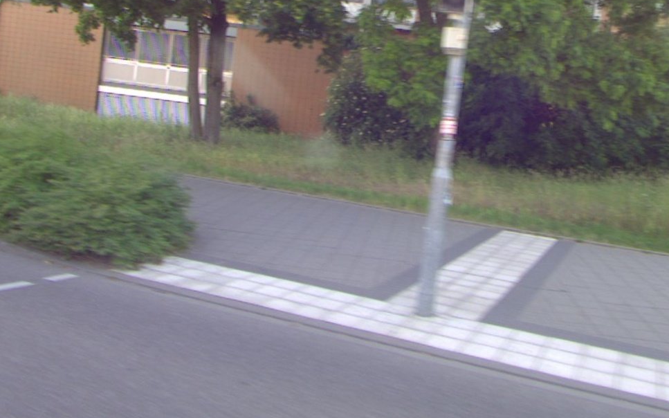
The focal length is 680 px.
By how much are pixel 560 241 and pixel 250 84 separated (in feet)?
65.5

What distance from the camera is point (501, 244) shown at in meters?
10.1

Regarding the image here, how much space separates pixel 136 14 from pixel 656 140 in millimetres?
15823

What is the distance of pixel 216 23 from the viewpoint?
703 inches

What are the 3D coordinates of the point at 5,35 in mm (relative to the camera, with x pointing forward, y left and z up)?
(30548, 14099, 7238)

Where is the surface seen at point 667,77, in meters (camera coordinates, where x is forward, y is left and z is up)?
(14.06, -7.23, 2.73)

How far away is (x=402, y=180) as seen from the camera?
14901 millimetres

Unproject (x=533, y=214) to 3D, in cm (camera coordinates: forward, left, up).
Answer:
(1232, -369, -10)

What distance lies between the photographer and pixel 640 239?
11.2 metres

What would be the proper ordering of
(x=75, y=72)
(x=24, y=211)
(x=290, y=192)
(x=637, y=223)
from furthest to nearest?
(x=75, y=72)
(x=290, y=192)
(x=637, y=223)
(x=24, y=211)

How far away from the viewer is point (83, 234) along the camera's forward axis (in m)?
6.87

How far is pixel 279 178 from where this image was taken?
47.6ft

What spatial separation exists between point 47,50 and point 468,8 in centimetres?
2848

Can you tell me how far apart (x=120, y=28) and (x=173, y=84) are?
7852mm

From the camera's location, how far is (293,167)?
14.8 metres

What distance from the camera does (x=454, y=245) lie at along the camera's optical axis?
9.70 m

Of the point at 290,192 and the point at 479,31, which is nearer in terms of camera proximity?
the point at 479,31

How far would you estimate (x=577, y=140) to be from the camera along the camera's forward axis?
19.6 meters

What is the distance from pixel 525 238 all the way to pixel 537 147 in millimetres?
13962

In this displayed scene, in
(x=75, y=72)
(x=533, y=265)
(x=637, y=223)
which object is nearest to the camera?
(x=533, y=265)

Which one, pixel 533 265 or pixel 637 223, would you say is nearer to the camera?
pixel 533 265

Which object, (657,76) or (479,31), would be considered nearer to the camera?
(479,31)

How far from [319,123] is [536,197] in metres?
16.4
